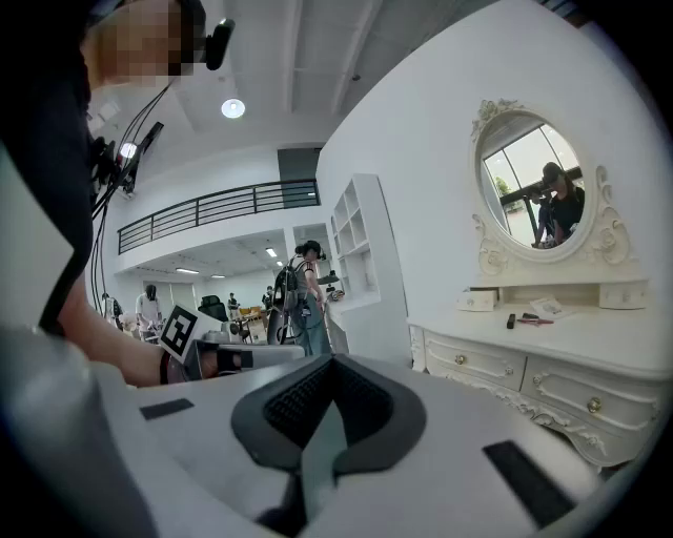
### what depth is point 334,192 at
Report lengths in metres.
It's roughly 2.525 metres from the lens.

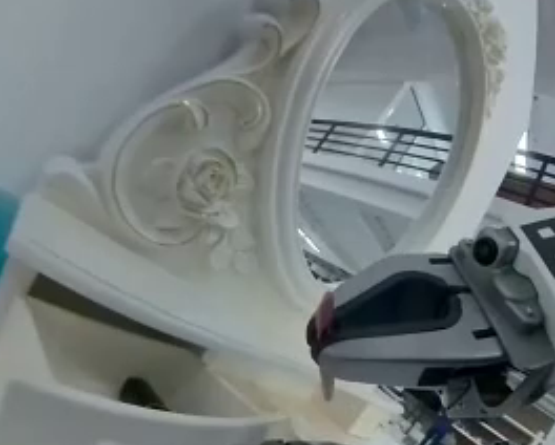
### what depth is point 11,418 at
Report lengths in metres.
It's roughly 0.068 metres from the lens.

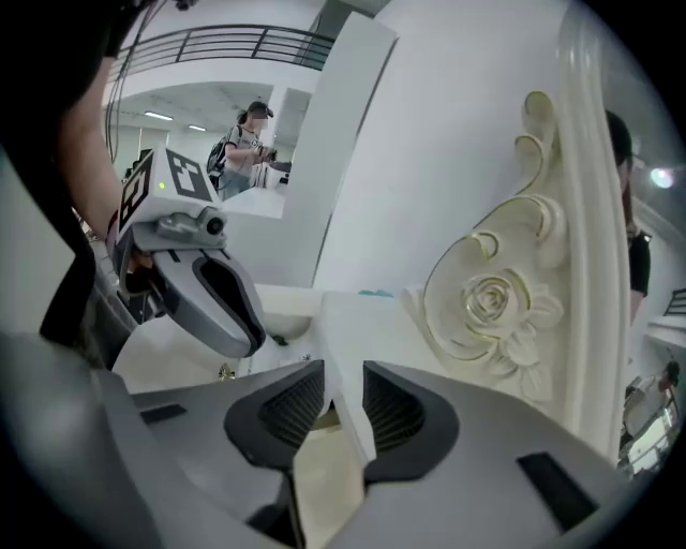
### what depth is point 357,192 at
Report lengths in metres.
It's roughly 0.549 metres from the lens.

